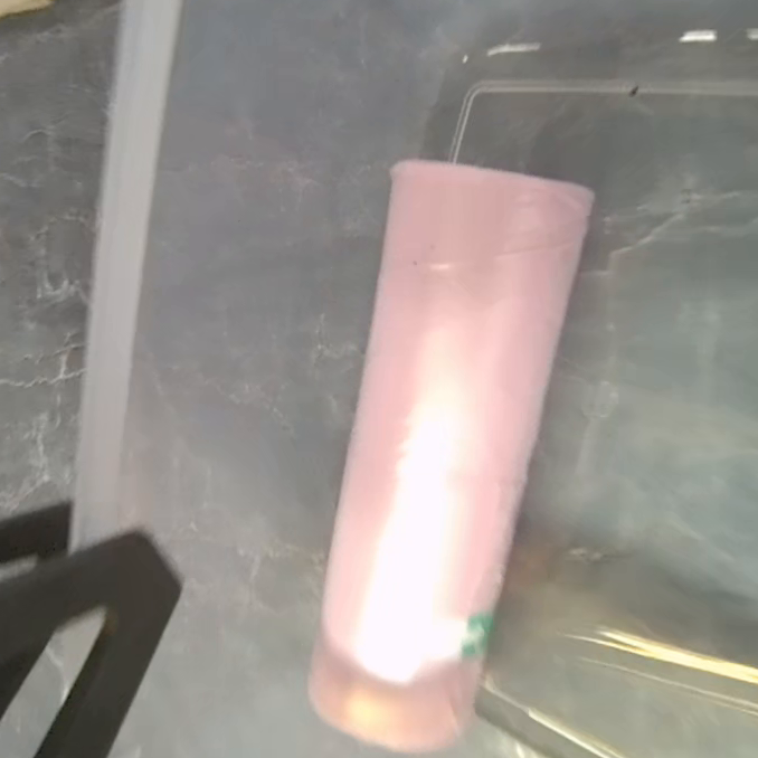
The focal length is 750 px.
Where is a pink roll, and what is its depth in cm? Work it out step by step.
Pixel: (486, 230)
Edges: (399, 749), (495, 170)
Apparent size = sqrt((495 - 399)^2 + (749 - 170)^2) = 587 px
Physical size: about 11.8 cm
Depth = focal length * physical size / apparent size = 750 * 11.8 / 587 = 15.1 cm
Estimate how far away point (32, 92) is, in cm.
27.7
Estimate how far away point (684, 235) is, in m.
0.165
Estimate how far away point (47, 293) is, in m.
0.289
